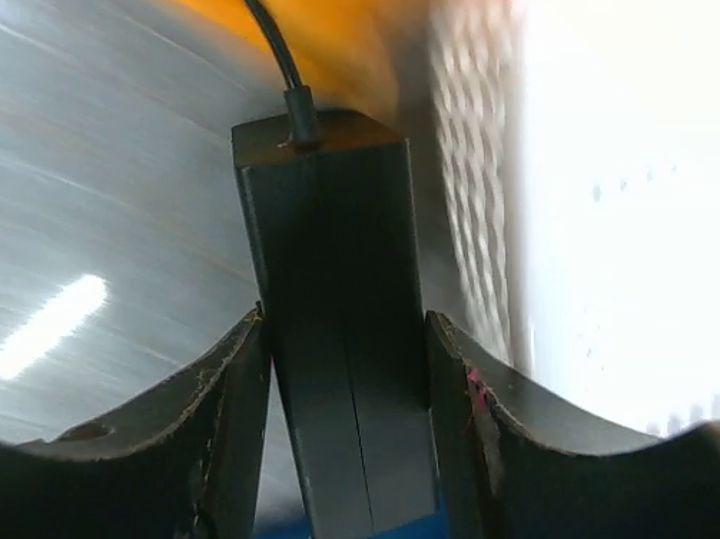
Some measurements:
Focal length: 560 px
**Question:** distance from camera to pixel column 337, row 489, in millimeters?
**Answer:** about 154 millimeters

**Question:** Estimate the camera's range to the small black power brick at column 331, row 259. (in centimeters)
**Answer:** about 12.9 centimeters

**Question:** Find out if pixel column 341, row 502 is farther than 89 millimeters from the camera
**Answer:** yes

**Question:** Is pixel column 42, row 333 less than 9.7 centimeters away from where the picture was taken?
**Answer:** no

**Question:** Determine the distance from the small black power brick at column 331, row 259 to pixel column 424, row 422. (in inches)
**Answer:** about 2.2 inches

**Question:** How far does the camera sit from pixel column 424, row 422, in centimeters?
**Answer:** about 15.2 centimeters

